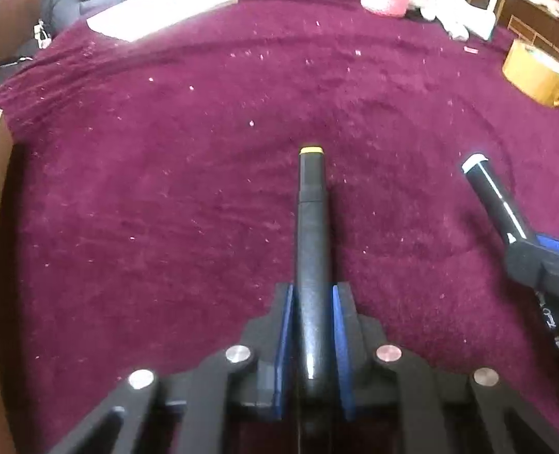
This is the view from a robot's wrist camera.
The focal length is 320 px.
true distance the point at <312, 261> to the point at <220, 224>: 2.7 inches
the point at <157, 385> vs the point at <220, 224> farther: the point at <220, 224>
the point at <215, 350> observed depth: 5.1 inches
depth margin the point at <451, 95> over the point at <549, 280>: 6.9 inches
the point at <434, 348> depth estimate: 5.1 inches
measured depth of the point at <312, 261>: 4.7 inches
